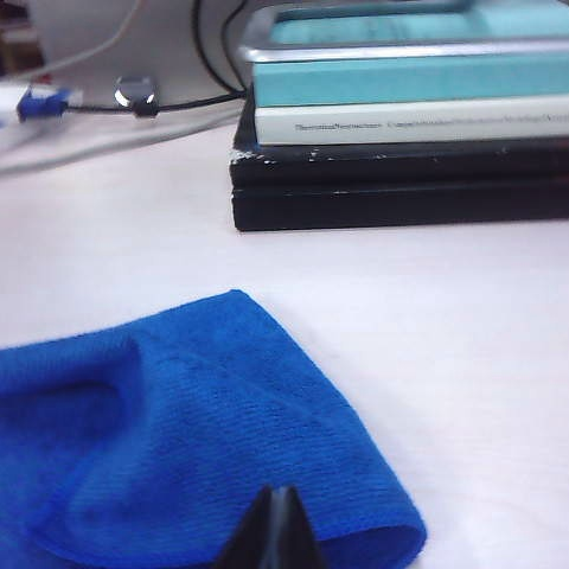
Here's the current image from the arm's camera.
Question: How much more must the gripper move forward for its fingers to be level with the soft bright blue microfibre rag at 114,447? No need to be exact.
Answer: 89 millimeters

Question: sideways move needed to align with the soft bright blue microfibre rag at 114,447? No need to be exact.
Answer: 80 millimeters to the left

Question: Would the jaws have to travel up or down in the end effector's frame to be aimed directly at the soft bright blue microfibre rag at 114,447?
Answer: down

